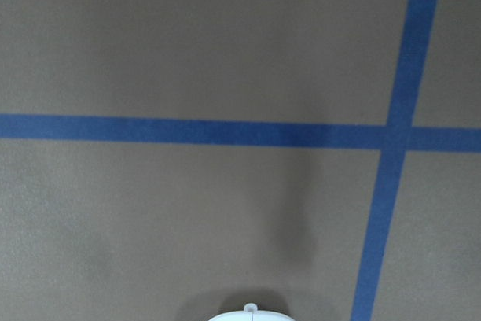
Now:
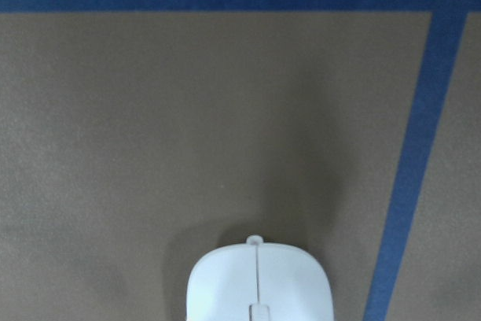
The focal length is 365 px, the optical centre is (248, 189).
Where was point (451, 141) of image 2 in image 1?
[401, 235]
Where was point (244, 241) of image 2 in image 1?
[242, 309]
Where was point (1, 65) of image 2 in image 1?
[65, 174]
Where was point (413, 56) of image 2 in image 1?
[369, 176]
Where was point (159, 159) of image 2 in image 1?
[177, 242]
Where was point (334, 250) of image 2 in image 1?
[314, 315]
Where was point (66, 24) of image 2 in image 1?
[118, 149]
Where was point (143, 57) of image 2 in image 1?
[172, 171]
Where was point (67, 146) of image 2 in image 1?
[107, 231]
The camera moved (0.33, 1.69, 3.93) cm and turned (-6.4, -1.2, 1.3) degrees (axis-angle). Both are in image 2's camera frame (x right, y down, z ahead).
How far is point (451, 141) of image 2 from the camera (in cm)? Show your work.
Match in image 1: (401, 235)
Lens distortion: small
Corrected for the turn = (401, 235) rotated by (6.4, 1.2, -1.3) degrees = (409, 191)
Shift in y = 191 − 141 = 50 px
Pixels from centre = 191 − 189 = 2 px
Depth = (focal length × move down − pixels from centre × move ahead) ÷ shift = (365 × 1.69 − 2 × 3.93) ÷ 50 = (616.85 − 7.86) ÷ 50 = 608.99 ÷ 50 = 12.2 cm
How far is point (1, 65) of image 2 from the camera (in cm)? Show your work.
Match in image 1: (65, 174)
Lens distortion: small
Corrected for the turn = (65, 174) rotated by (6.4, 1.2, -1.3) degrees = (72, 137)
Shift in y = 137 − 65 = 72 px
Pixels from centre = 137 − 189 = -52 px
Depth = (focal length × move down − pixels from centre × move ahead) ÷ shift = (365 × 1.69 − (-52) × 3.93) ÷ 72 = (616.85 − (-204.36)) ÷ 72 = 821.21 ÷ 72 = 11.4 cm
